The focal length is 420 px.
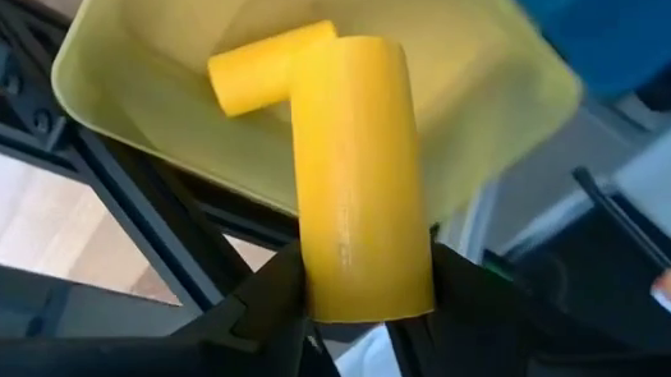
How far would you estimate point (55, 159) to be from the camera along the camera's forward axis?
0.213 m

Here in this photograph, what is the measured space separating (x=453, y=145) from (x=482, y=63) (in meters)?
0.050

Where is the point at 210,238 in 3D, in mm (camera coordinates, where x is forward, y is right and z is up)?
(151, -47, -18)

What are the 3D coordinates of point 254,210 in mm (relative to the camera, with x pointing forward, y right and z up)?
(277, -55, -15)

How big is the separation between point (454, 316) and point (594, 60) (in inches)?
7.08

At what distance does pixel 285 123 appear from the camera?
0.239 meters

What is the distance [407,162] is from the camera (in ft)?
0.300

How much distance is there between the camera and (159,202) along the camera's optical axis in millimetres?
148

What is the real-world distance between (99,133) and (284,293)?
116mm

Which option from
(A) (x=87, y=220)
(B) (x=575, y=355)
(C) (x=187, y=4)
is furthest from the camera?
(A) (x=87, y=220)

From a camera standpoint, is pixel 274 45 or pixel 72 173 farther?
pixel 72 173

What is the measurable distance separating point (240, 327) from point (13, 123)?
198 millimetres

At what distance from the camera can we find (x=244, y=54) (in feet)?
0.640

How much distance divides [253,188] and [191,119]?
0.045m

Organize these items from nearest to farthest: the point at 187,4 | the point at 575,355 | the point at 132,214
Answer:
1. the point at 575,355
2. the point at 132,214
3. the point at 187,4

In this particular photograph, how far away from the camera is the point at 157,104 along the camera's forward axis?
0.595ft

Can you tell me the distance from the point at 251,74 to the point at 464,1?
11.7 centimetres

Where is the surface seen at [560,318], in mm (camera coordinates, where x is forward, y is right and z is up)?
(67, 36, -21)

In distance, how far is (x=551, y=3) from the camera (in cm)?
22.5

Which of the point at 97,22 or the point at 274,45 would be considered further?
the point at 274,45

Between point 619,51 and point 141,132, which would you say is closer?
point 141,132

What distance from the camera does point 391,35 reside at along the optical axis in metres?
0.221

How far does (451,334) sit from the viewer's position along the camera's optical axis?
0.278 ft
